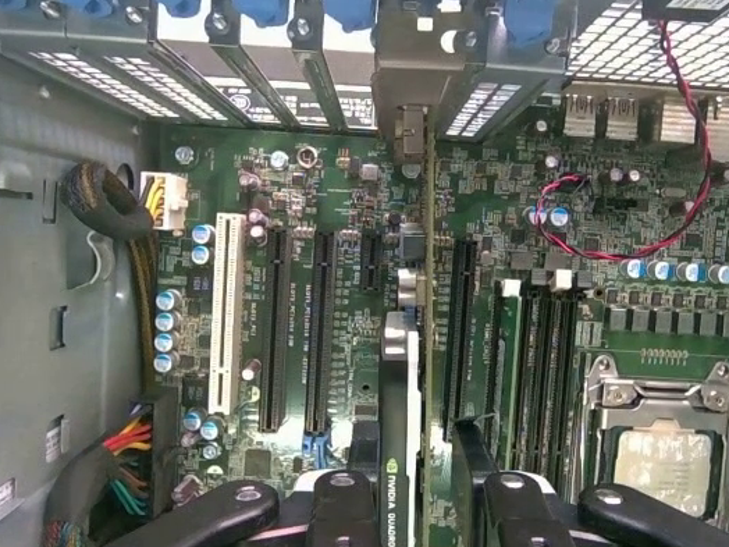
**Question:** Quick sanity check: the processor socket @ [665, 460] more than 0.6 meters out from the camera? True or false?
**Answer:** false

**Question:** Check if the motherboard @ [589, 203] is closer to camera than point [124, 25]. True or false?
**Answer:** false

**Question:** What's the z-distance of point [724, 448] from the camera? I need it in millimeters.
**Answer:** 240 millimeters

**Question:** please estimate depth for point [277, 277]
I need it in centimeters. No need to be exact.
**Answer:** 24 centimeters

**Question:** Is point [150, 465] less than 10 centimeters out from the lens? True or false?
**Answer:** false

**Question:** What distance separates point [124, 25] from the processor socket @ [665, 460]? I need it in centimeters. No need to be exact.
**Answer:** 26 centimeters

